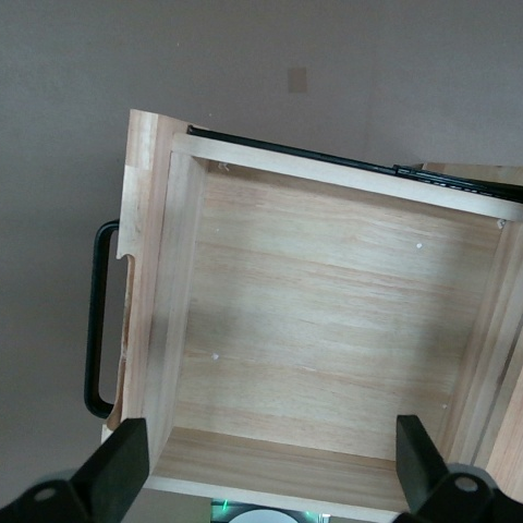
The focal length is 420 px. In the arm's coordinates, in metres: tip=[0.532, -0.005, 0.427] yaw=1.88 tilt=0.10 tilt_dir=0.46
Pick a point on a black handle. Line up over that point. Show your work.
Black handle: pixel (95, 316)
Where the gripper would land: (281, 262)
Error right in the picture ~ -0.143 m
Error up in the picture ~ -0.028 m
Picture right, in the arm's axes = (cos(yaw), sin(yaw)) = (cos(1.88), sin(1.88)) = (-0.304, 0.953)
Picture up, in the arm's axes = (-sin(yaw), cos(yaw)) = (-0.953, -0.304)
Move = error right * picture right + error up * picture up = -0.143 * (-0.304, 0.953) + (-0.028) * (-0.953, -0.304) = (0.070, -0.128) m
Target = tip + move = (0.532, -0.005) + (0.070, -0.128) = (0.602, -0.133) m
Distance to move = sqrt(0.070**2 + (-0.128)**2) = 0.146 m
Already lined up (within 0.02 m)? 0.146 >= 0.02, so no
